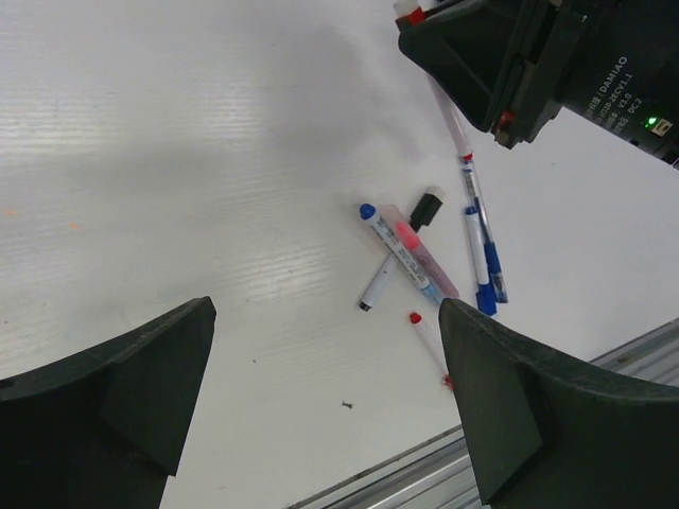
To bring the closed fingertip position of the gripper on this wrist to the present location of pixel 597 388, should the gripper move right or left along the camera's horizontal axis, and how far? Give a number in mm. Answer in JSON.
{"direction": "right", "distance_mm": 48}

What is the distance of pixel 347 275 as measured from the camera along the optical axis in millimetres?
312

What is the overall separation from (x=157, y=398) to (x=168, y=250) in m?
0.16

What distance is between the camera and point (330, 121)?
28.1 centimetres

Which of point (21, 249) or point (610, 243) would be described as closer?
point (21, 249)

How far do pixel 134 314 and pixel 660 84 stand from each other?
0.28 metres

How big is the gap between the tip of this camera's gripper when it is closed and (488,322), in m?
0.06

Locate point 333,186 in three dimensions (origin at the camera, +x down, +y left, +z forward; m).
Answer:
(-0.052, 0.006, 0.291)

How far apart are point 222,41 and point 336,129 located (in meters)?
0.09

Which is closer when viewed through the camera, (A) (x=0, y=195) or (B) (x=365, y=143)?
(A) (x=0, y=195)

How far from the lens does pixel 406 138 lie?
1.022 feet

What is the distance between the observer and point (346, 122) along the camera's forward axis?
286mm

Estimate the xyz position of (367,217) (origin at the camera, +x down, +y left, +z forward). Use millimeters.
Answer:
(-29, -17, 280)

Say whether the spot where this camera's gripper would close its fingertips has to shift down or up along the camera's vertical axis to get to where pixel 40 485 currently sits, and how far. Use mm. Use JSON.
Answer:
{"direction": "down", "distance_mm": 21}

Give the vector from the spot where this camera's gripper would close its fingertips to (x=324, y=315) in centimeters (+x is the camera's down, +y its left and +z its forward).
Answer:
(2.5, 0.8, 16.0)

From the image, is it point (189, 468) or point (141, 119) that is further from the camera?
point (189, 468)

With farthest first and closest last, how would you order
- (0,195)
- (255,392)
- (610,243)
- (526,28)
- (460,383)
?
(610,243) → (255,392) → (0,195) → (526,28) → (460,383)

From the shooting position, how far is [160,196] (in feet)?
0.79

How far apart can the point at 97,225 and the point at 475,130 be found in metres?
0.28

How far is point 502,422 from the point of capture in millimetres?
94

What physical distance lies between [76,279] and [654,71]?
0.931 ft

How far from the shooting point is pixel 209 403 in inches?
11.07

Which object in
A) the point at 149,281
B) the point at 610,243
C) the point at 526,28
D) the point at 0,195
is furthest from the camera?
the point at 610,243

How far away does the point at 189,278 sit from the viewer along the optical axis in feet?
0.85

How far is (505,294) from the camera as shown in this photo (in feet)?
1.27

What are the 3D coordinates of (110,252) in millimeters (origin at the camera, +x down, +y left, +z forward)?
(-4, 132, 235)

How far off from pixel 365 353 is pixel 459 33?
232 mm
